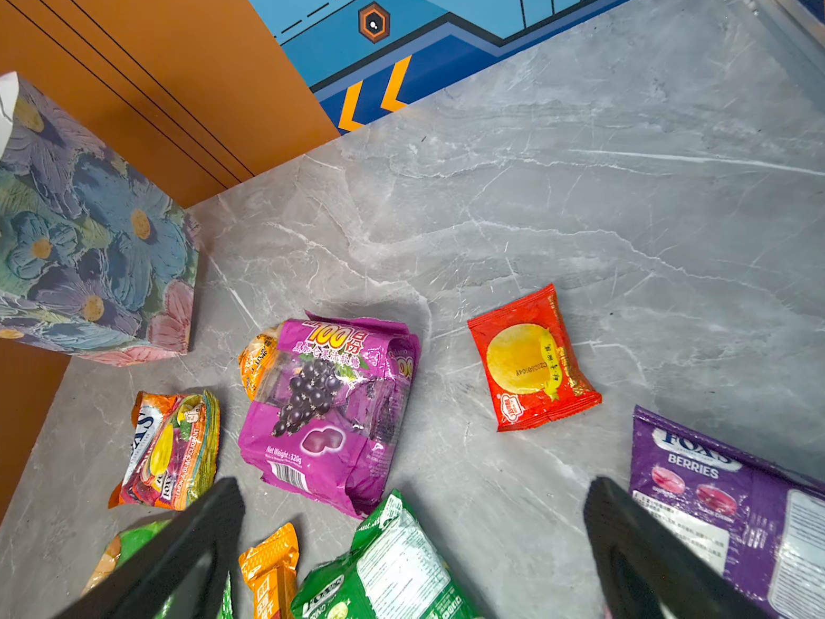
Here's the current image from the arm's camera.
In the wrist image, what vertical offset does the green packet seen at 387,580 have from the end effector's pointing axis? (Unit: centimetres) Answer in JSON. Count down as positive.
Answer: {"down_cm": 20.9}
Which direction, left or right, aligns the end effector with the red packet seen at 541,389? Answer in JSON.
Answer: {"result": "right"}
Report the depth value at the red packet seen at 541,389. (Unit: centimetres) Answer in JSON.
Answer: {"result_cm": 28.9}
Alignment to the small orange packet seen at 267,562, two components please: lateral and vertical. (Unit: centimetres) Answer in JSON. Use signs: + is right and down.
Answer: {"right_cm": -13.8, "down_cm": 27.0}
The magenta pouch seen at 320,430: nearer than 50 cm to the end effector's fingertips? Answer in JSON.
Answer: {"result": true}
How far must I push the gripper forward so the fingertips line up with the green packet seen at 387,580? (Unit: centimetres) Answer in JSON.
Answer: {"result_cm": 8.6}
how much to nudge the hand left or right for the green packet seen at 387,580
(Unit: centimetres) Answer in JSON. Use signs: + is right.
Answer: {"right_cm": -2.0}
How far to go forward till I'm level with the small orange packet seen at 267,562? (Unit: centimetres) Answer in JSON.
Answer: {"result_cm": 13.0}
